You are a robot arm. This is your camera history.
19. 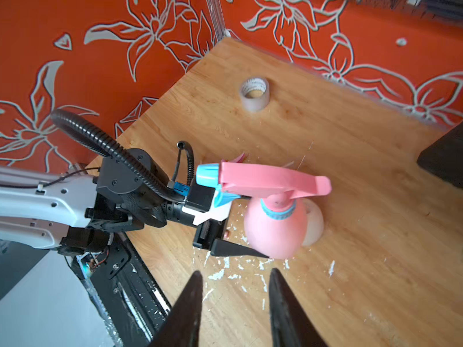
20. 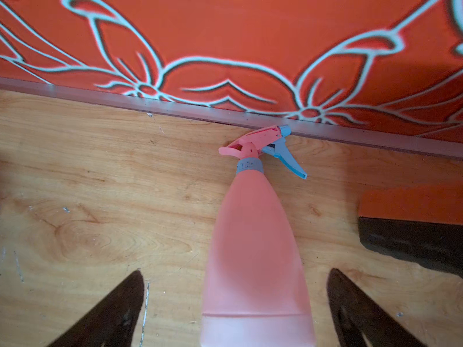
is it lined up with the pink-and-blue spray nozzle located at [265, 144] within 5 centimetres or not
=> Yes.
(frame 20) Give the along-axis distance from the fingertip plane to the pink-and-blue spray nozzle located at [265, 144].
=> Roughly 15.7 centimetres.
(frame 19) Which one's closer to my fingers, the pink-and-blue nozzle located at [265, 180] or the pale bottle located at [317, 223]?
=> The pink-and-blue nozzle.
